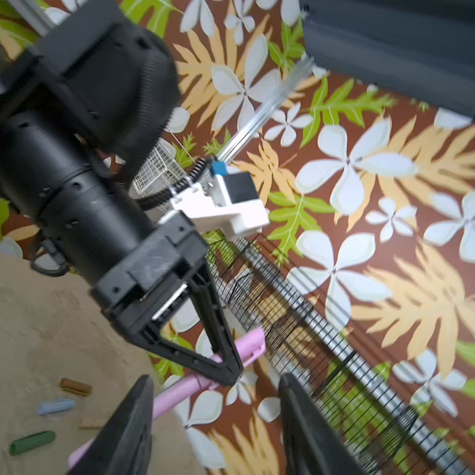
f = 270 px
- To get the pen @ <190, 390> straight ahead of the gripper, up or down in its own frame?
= Down.
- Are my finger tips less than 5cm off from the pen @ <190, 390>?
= No.
